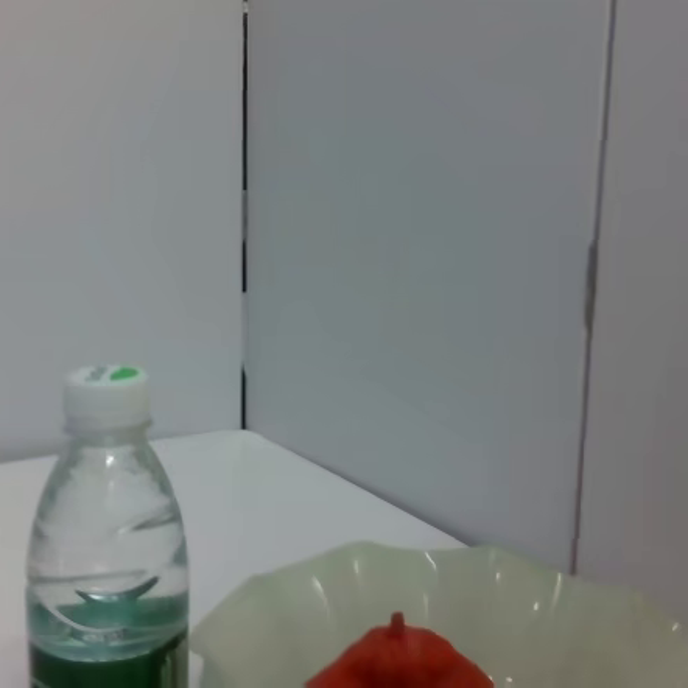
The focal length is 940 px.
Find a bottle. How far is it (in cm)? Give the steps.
Location: (108, 562)
Endpoints: (33, 526), (182, 526)
Apparent size = 182 - 33 = 149 px
True size ≈ 5.3 cm
Depth = focal length · true size / apparent size = 940 · 5.3 / 149 = 33.4 cm
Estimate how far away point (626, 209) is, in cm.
51.5
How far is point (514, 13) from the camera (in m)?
0.57
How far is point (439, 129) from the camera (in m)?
0.64
